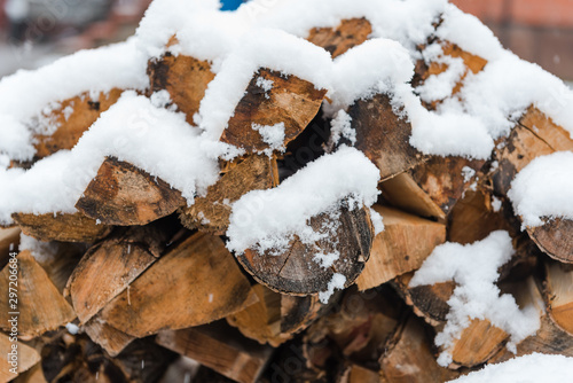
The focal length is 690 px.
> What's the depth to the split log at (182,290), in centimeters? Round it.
about 71 centimeters
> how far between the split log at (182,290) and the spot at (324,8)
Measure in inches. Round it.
about 14 inches
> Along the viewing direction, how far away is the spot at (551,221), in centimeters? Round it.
about 68 centimeters
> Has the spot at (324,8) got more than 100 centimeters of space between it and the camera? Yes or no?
no
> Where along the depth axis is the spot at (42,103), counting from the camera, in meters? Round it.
about 0.78 meters
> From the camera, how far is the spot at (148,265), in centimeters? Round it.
about 69 centimeters
